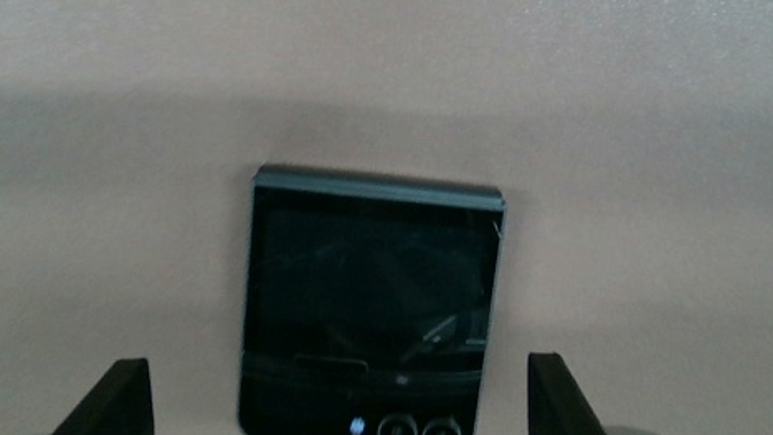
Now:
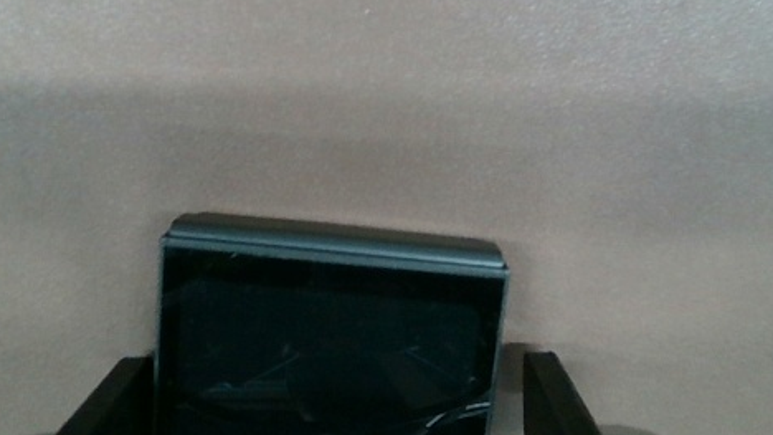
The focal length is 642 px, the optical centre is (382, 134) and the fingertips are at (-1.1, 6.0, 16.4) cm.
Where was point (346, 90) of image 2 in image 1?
[386, 72]
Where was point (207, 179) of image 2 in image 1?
[280, 139]
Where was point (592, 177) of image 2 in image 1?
[571, 141]
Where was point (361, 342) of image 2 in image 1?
[397, 260]
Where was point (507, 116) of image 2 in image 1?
[507, 93]
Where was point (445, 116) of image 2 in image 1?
[460, 93]
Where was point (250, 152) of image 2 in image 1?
[313, 119]
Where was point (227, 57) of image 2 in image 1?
[296, 47]
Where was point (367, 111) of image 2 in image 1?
[402, 89]
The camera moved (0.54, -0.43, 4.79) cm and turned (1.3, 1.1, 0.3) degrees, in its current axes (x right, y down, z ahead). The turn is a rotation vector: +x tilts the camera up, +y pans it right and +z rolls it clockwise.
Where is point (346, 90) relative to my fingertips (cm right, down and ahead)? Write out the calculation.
Same point in image 1: (386, 72)
Lens distortion: small
Corrected for the turn = (386, 72) rotated by (-1.3, -1.1, -0.3) degrees = (373, 87)
Disparity in x = 373 - 346 = 27 px
Pixels from centre = 373 - 382 = -9 px
Depth = (focal length × move right - pixels from centre × move ahead) / disparity = (642 × 0.54 - (-9) × 4.79) / 27 = (346.68 - (-43.11)) / 27 = 389.79 / 27 = 14.4 cm
Right of the camera = (x - centre x) × depth / focal length = (346 - 382) × 14.4 / 642 = -0.8 cm
Down from the camera = (y - centre y) × depth / focal length = (90 - 134) × 14.4 / 642 = -1.0 cm
Offset = (right, down, depth) - fingertips = (-0.8, -1.0, 14.4) - (-1.1, 6.0, 16.4) = (0.3, -7.0, -2.0) cm
Would the fingertips close on that exact spot? no
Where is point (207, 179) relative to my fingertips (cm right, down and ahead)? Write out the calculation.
Same point in image 1: (280, 139)
Lens distortion: small
Corrected for the turn = (280, 139) rotated by (-1.3, -1.1, -0.3) degrees = (267, 154)
Disparity in x = 267 - 207 = 60 px
Pixels from centre = 267 - 382 = -115 px
Depth = (focal length × move right - pixels from centre × move ahead) / disparity = (642 × 0.54 - (-115) × 4.79) / 60 = (346.68 - (-550.85)) / 60 = 897.53 / 60 = 15.0 cm
Right of the camera = (x - centre x) × depth / focal length = (207 - 382) × 15.0 / 642 = -4.1 cm
Down from the camera = (y - centre y) × depth / focal length = (179 - 134) × 15.0 / 642 = 1.1 cm
Offset = (right, down, depth) - fingertips = (-4.1, 1.1, 15.0) - (-1.1, 6.0, 16.4) = (-3.0, -4.9, -1.4) cm
Would the fingertips close on that exact spot? no
